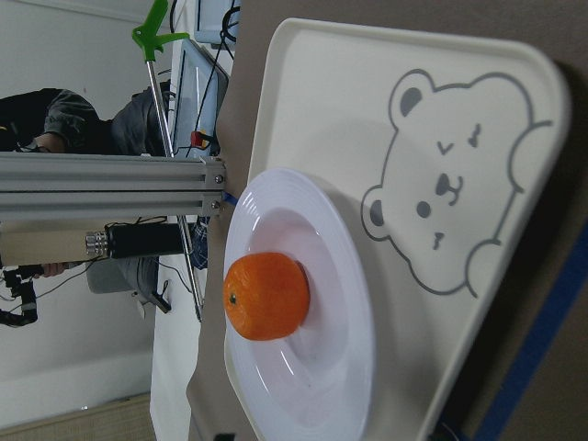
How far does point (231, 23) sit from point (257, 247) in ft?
1.23

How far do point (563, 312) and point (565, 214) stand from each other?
4.0 cm

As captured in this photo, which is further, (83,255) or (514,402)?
(83,255)

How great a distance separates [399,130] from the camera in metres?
0.25

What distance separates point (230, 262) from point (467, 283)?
0.796 ft

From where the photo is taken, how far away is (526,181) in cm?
18.2

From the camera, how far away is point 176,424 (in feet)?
3.92

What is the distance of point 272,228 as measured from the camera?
1.180 ft

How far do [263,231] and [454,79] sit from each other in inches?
7.97

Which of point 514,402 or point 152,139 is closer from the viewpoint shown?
point 514,402

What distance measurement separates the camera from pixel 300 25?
0.33 meters

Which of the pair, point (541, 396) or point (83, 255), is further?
point (83, 255)

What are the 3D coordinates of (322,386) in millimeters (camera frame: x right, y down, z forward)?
(22, 130, 331)

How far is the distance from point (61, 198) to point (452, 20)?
14.91 inches

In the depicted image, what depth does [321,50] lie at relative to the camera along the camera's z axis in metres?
0.32

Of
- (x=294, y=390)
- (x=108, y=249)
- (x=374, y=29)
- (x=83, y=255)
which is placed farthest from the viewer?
(x=83, y=255)

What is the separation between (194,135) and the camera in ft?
2.58

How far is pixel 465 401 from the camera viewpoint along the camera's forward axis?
217 mm

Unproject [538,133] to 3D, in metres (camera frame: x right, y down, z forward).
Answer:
(0.101, -0.036, 0.177)

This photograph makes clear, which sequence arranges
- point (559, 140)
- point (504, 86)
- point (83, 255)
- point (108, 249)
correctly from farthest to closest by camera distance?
point (83, 255) > point (108, 249) > point (504, 86) > point (559, 140)

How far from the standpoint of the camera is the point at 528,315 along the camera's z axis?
18.6 centimetres

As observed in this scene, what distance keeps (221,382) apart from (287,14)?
428 mm

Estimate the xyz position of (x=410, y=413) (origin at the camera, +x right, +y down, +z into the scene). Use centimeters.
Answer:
(6.7, 11.4, 24.8)
